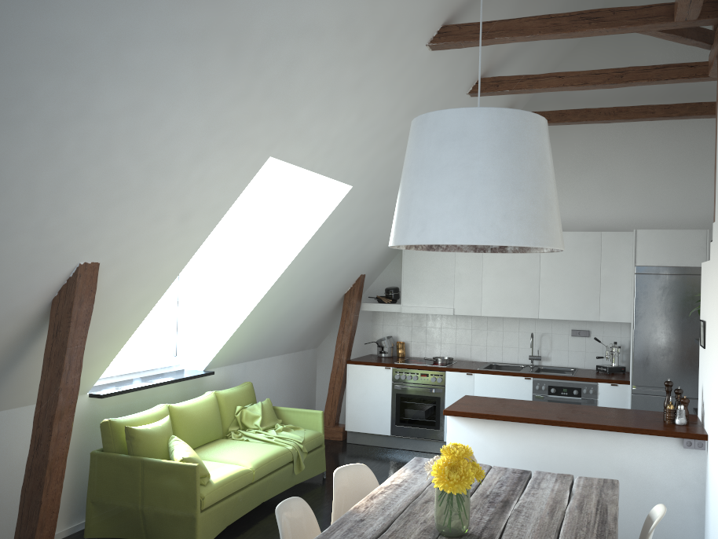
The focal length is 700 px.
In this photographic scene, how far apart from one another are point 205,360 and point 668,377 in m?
4.28

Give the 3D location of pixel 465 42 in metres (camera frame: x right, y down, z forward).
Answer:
(0.74, -1.59, 4.86)

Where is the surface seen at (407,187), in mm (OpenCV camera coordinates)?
(186, -315, 2672)

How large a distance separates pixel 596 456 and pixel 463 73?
321 centimetres

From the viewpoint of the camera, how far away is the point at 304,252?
6066mm

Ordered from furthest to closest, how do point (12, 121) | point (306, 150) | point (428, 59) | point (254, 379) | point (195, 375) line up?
1. point (254, 379)
2. point (195, 375)
3. point (428, 59)
4. point (306, 150)
5. point (12, 121)

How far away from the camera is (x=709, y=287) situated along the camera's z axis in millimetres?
4374

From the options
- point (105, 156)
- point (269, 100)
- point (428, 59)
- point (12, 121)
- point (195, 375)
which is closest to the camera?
point (12, 121)

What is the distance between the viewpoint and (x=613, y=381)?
6.65 metres

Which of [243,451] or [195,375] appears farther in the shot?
[195,375]

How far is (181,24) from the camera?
3.10 metres

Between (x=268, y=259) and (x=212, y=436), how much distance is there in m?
1.55

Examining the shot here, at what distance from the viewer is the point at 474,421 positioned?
484 centimetres

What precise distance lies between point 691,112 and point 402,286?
339 centimetres

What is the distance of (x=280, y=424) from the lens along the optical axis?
6.23 meters

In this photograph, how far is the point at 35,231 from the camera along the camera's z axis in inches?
132

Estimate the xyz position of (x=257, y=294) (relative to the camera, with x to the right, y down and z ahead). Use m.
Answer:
(-0.89, 0.22, 6.11)

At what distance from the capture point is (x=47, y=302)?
3838 millimetres

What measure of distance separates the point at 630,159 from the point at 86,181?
19.1ft

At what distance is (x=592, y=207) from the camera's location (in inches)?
294

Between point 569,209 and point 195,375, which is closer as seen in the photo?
point 195,375

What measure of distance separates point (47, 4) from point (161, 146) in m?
1.11
